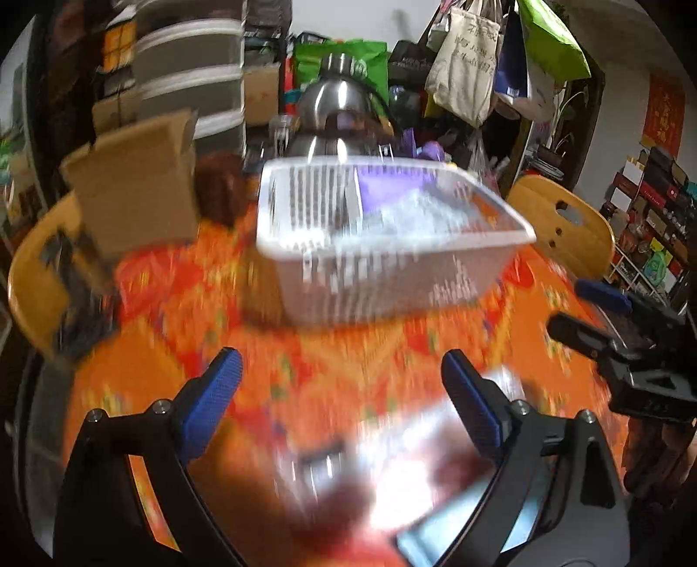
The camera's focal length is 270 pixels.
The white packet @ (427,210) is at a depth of twenty-seven centimetres.
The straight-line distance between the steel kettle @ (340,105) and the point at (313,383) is thirty-seven centimetres.
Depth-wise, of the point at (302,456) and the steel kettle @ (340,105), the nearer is the point at (302,456).
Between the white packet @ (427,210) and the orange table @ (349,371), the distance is nineteen centimetres.
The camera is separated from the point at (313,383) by twenty-five centimetres.
